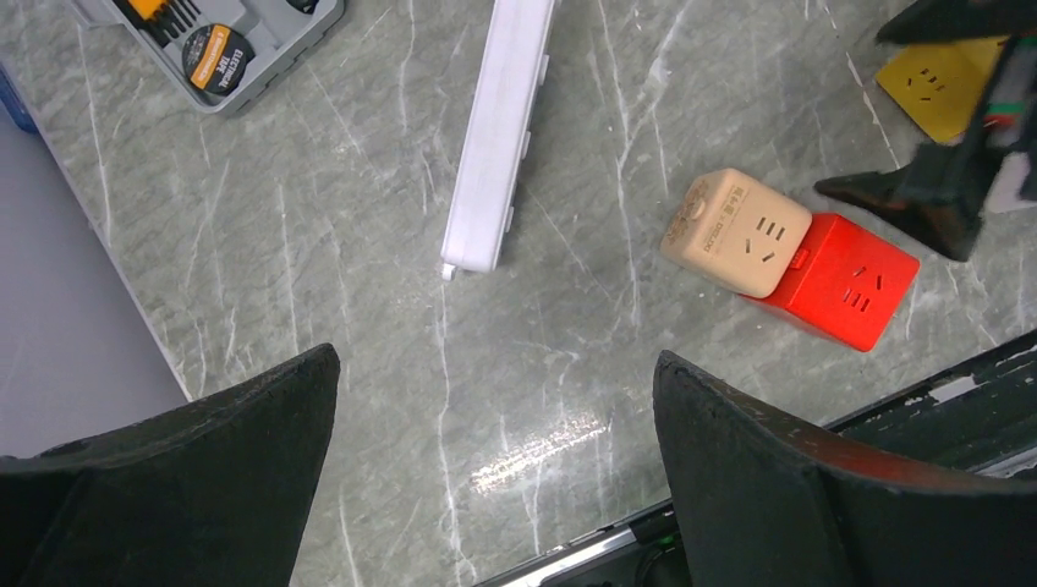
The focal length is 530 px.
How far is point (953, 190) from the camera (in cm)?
18.5
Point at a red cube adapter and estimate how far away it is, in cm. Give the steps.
Position in the image: (844, 284)
Edge pixels: (795, 255), (895, 312)
Apparent size = √((895 − 795)² + (312 − 255)²) = 115 px
Physical size ≈ 6.4 cm
Distance = focal length × physical size / apparent size = 530 × 6.4 / 115 = 29.5 cm
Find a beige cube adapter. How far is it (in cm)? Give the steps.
Position in the image: (740, 225)
Edge pixels: (711, 278), (762, 183)
Apparent size = √((762 − 711)² + (278 − 183)²) = 108 px
Physical size ≈ 5.8 cm
Distance = focal length × physical size / apparent size = 530 × 5.8 / 108 = 28.5 cm
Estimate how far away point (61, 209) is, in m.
0.382
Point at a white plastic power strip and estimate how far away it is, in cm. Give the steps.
Position in the image: (512, 72)
Edge pixels: (466, 132), (528, 145)
Apparent size = √((528 − 466)² + (145 − 132)²) = 63 px
Physical size ≈ 3.3 cm
Distance = focal length × physical size / apparent size = 530 × 3.3 / 63 = 27.8 cm
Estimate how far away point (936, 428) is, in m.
0.352
